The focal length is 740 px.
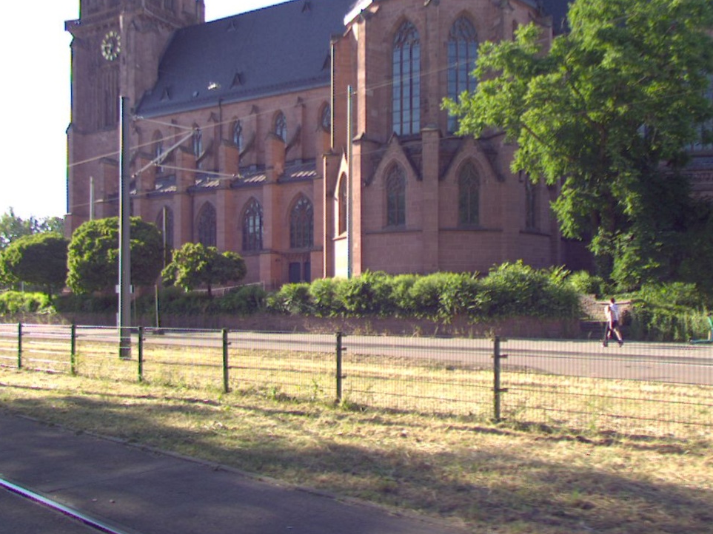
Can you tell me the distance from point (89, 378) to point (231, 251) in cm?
3766

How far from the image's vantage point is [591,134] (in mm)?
35600

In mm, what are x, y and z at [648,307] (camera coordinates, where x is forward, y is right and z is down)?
(30924, 12073, 1638)

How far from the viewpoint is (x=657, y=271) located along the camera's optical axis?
3425 centimetres

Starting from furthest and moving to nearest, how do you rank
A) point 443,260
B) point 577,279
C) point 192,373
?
point 443,260 > point 577,279 > point 192,373

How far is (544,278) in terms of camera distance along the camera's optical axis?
1326 inches

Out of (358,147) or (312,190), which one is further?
(312,190)

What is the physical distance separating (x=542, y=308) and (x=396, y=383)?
23989 millimetres

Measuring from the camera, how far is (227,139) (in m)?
64.7

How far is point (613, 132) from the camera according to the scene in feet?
108

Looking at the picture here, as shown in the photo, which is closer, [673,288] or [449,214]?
[673,288]

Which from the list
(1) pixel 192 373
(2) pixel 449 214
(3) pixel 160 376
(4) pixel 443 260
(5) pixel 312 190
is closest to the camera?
(3) pixel 160 376

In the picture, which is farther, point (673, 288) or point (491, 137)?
point (491, 137)

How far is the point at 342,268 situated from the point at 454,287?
23.9ft

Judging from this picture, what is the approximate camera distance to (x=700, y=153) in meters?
50.8

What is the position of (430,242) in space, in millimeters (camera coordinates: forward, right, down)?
(43647, 4321, -1403)

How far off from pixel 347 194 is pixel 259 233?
23808 millimetres

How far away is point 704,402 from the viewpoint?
812 centimetres

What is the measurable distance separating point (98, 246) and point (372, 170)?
20462 mm

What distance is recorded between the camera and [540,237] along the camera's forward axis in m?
46.9

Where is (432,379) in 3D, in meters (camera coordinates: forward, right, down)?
(10.03, 1.03, 1.49)

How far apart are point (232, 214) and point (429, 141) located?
85.2ft

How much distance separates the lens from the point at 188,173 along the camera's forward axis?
221 ft
